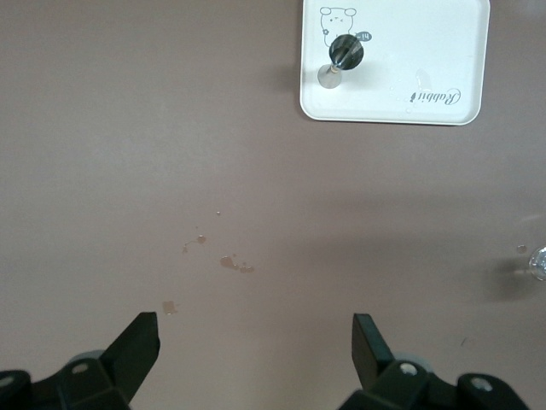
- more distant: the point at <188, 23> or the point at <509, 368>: the point at <509, 368>
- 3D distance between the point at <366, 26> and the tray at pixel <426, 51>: 11.0 cm
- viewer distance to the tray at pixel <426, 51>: 55.3 cm
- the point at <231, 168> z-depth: 57.0 cm
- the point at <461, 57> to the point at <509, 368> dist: 58.0 cm
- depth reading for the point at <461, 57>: 55.6 cm
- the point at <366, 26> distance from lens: 54.7 cm
